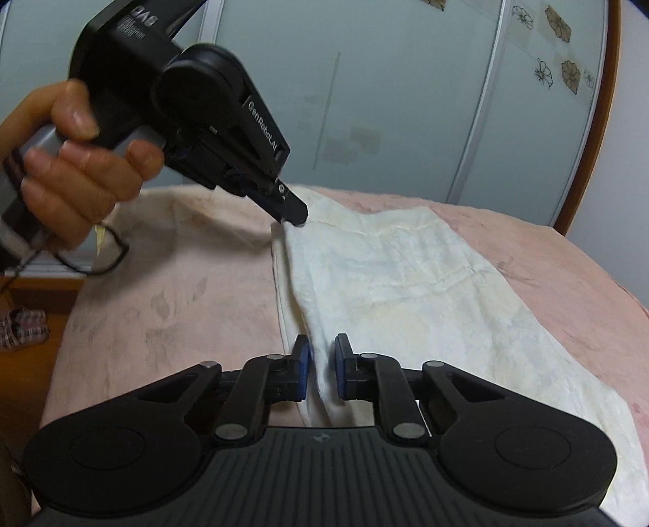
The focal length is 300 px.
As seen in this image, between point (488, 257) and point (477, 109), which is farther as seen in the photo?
point (477, 109)

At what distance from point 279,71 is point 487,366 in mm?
654

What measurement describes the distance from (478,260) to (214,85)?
0.265 metres

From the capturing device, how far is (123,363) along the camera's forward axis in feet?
0.448

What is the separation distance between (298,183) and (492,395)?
27.60 inches

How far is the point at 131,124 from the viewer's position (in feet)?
0.420

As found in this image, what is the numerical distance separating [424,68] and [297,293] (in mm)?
744

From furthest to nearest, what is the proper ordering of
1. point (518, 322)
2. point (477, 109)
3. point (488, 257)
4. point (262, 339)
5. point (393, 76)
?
point (477, 109)
point (393, 76)
point (488, 257)
point (518, 322)
point (262, 339)

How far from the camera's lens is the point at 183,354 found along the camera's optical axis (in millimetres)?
154

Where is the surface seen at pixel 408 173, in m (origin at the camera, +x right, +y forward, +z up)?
(0.227, 0.787, 0.289)

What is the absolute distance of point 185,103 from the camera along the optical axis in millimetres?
125

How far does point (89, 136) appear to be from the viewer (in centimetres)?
11.0

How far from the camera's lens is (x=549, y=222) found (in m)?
1.190

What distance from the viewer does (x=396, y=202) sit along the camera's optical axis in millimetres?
397

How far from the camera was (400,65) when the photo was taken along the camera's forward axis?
0.595 m

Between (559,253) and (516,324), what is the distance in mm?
411

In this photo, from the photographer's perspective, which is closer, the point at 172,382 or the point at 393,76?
the point at 172,382

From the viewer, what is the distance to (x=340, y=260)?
0.777ft

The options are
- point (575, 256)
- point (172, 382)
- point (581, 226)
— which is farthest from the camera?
point (581, 226)

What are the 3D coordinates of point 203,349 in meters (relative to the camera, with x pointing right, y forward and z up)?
(-0.071, 0.161, -0.042)

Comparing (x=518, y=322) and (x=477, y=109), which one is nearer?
(x=518, y=322)

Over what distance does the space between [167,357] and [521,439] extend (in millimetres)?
167

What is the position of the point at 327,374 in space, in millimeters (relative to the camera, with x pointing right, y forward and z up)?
(1, 133, -44)
